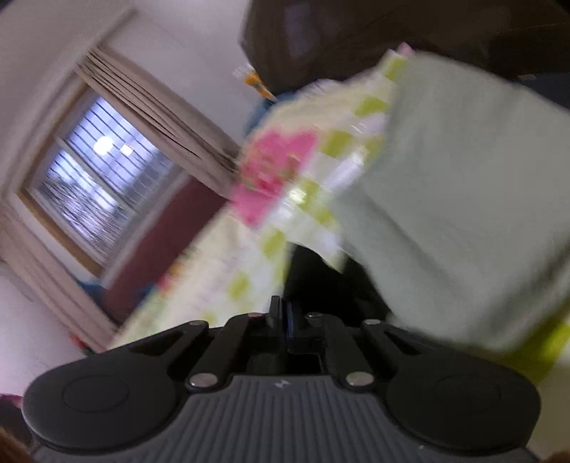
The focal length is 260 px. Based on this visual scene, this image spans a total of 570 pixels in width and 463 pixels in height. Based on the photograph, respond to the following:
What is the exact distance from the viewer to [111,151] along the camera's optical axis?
212.8 centimetres

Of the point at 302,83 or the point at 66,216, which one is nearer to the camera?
the point at 302,83

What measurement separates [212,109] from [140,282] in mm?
1673

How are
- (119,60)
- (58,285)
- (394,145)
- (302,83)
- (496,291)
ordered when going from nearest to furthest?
(496,291) < (394,145) < (302,83) < (119,60) < (58,285)

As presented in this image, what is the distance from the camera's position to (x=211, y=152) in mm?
2084

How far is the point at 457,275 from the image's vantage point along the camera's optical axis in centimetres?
12.1

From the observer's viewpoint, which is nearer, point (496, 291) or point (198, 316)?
point (496, 291)

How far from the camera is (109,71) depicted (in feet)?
5.409

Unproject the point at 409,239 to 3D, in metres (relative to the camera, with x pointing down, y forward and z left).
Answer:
(0.000, 0.164, -0.086)

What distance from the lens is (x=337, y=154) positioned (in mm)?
465

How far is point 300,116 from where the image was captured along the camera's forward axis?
65.2 cm

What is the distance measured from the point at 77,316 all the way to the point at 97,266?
1.915 feet

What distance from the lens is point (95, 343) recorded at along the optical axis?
6.671 feet

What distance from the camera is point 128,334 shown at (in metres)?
1.078

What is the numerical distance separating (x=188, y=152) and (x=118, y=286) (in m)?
1.391

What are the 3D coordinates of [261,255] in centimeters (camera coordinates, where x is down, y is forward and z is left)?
(3.4, 53.0, 3.9)

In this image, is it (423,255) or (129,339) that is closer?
(423,255)

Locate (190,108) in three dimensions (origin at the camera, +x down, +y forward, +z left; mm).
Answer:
(-1139, 2038, 791)

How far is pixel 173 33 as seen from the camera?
172.0cm

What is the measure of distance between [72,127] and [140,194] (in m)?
1.128

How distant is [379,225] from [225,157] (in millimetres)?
2134

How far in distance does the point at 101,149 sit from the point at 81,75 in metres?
0.817

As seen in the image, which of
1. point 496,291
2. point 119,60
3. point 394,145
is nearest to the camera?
point 496,291
